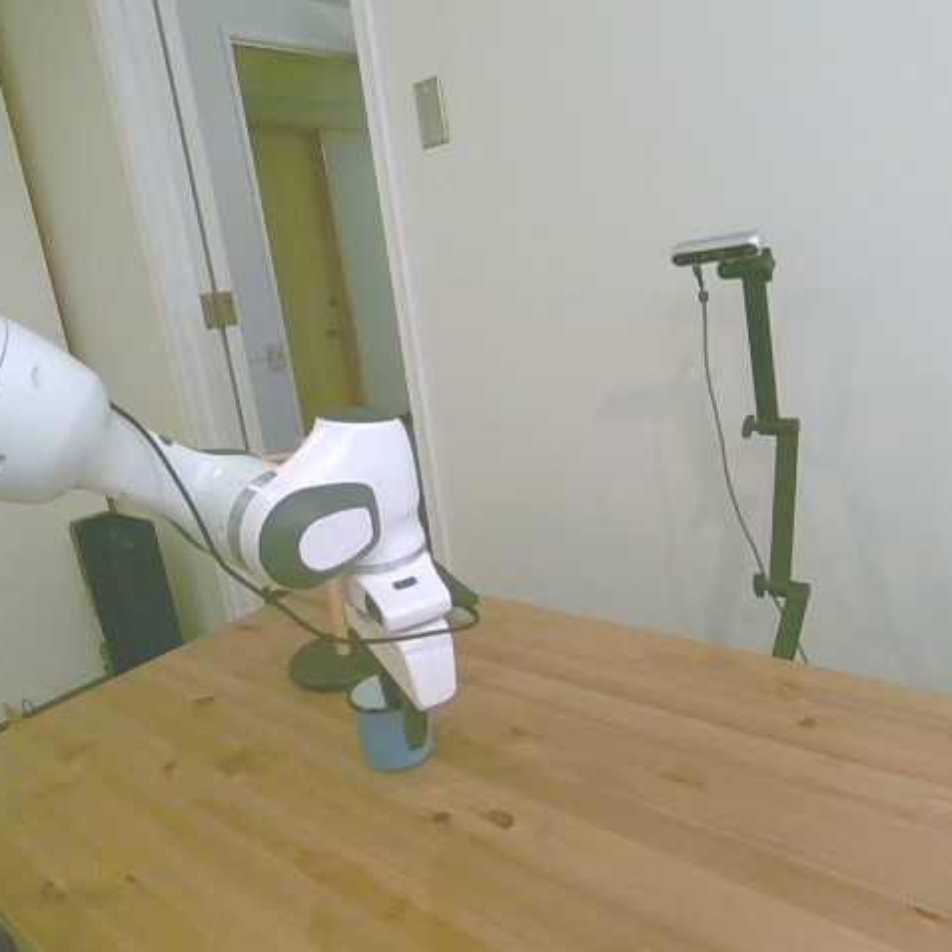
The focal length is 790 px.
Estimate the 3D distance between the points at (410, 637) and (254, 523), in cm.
16.5
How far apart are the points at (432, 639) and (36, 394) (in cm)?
36.1
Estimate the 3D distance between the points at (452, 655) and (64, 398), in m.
0.369
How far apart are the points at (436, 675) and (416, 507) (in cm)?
14.7
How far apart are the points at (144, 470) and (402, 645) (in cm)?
25.5
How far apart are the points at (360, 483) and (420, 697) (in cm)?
19.1
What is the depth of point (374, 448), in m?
0.659
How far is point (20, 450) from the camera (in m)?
0.458
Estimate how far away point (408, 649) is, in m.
0.666
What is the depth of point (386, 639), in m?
0.731
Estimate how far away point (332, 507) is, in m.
0.618
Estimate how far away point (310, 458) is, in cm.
64.3
